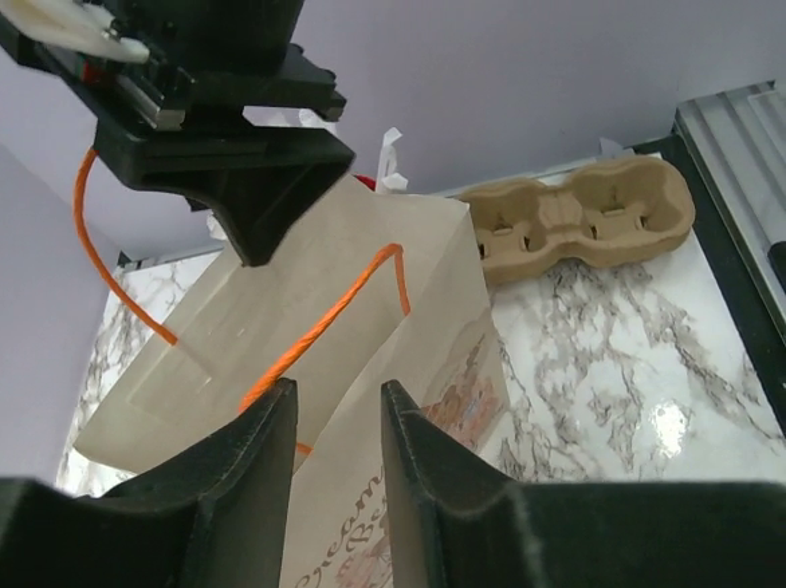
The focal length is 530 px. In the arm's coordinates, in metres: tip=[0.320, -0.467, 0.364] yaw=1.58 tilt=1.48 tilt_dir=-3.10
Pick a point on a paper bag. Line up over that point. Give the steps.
Paper bag: pixel (242, 315)
Going straight down, the gripper lands at: (491, 577)
Offset right in the picture ≈ -0.105 m
Offset up in the picture ≈ 0.119 m
Picture right, in the arm's axes = (cos(yaw), sin(yaw)) = (cos(1.58), sin(1.58)) = (-0.009, 1.000)
Picture up, in the arm's axes = (-sin(yaw), cos(yaw)) = (-1.000, -0.009)
Move = offset right × picture right + offset up × picture up = -0.105 × (-0.009, 1.000) + 0.119 × (-1.000, -0.009) = (-0.118, -0.106) m
Target = tip + move = (0.320, -0.467) + (-0.118, -0.106) = (0.202, -0.573) m
Length of the move = √((-0.118)² + (-0.106)²) = 0.159 m
Lined up before the move (within 0.02 m)? 0.159 ≥ 0.02, so no
